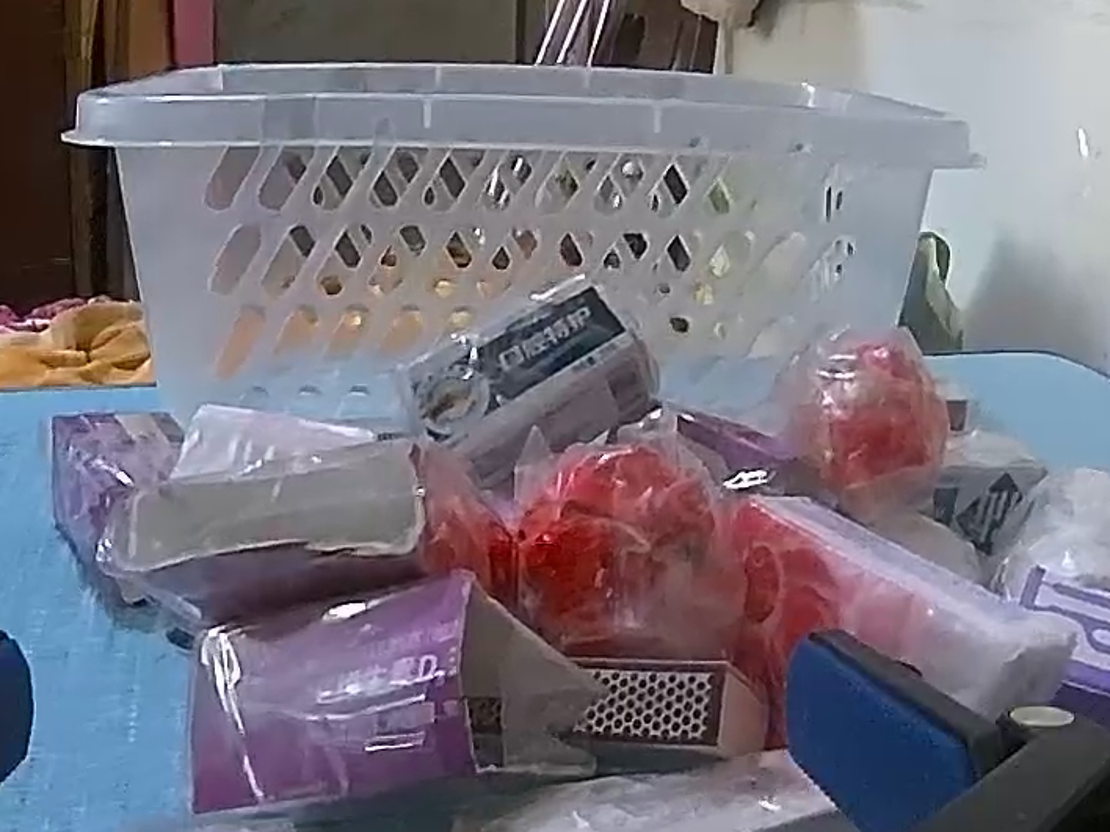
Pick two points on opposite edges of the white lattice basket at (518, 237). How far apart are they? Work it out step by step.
True size ≈ 23.8 cm
Edges: (130, 245), (915, 239)
Size in the image = √((915 − 130)² + (245 − 239)²) = 785 px
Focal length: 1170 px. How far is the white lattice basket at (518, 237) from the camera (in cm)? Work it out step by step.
Depth = focal length × true size ÷ size in the image = 1170 × 23.8 ÷ 785 = 35.5 cm
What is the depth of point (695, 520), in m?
0.21
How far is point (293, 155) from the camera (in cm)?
32.2
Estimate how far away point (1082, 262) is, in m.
0.95
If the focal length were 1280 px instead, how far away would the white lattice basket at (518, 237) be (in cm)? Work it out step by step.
Depth = focal length × true size ÷ size in the image = 1280 × 23.8 ÷ 785 = 38.8 cm
